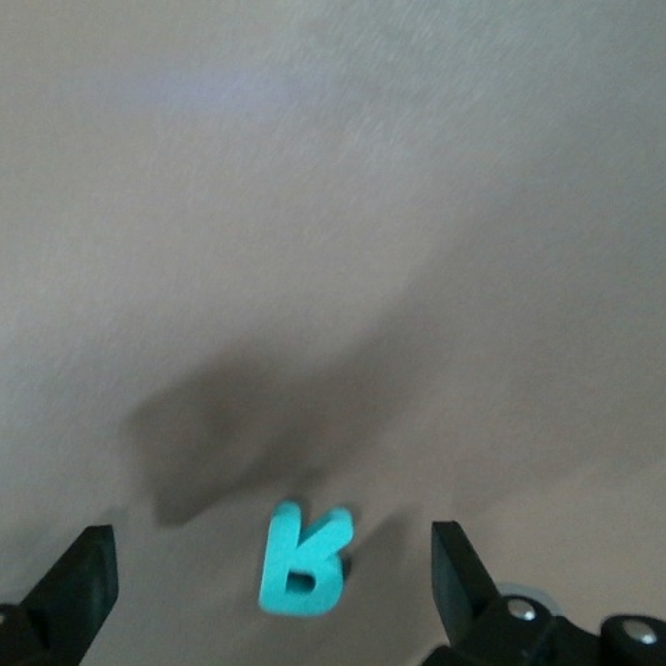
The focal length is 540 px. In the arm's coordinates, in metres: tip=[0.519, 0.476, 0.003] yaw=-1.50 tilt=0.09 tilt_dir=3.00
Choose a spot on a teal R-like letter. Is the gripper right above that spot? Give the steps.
Teal R-like letter: pixel (304, 559)
Spot straight below the gripper: (274, 530)
Error right in the picture ≈ 0.009 m
Error up in the picture ≈ -0.009 m
Picture right, in the arm's axes = (cos(yaw), sin(yaw)) = (cos(-1.50), sin(-1.50)) = (0.071, -0.997)
Picture up, in the arm's axes = (-sin(yaw), cos(yaw)) = (0.997, 0.071)
Move = error right × picture right + error up × picture up = 0.009 × (0.071, -0.997) + (-0.009) × (0.997, 0.071) = (-0.008, -0.010) m
Goal = tip + move = (0.519, 0.476) + (-0.008, -0.010) = (0.511, 0.466) m
Distance to move = √((-0.008)² + (-0.010)²) = 0.013 m
Lined up (within 0.02 m)? 0.013 < 0.02, so yes
